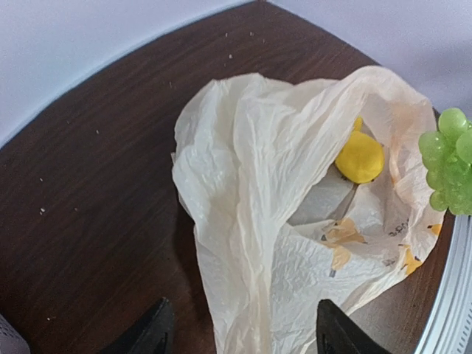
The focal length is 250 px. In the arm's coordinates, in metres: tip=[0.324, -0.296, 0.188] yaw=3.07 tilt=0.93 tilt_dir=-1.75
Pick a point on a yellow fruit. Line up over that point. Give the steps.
Yellow fruit: at (359, 156)
Where the gripper would land: (222, 310)
Gap right in the picture ≈ 0.171 m
Gap up in the picture ≈ 0.181 m
Picture right, in the arm's axes = (cos(yaw), sin(yaw)) = (cos(3.07), sin(3.07)) = (-0.997, 0.072)
Picture up, in the arm's axes = (-sin(yaw), cos(yaw)) = (-0.072, -0.997)
Move = gap right × picture right + gap up × picture up = 0.171 × (-0.997, 0.072) + 0.181 × (-0.072, -0.997) = (-0.184, -0.168) m
Target = tip + move = (0.324, -0.296) + (-0.184, -0.168) = (0.140, -0.464) m
Distance to move = √((-0.184)² + (-0.168)²) = 0.249 m
Lined up already (within 0.02 m)? 0.249 ≥ 0.02, so no
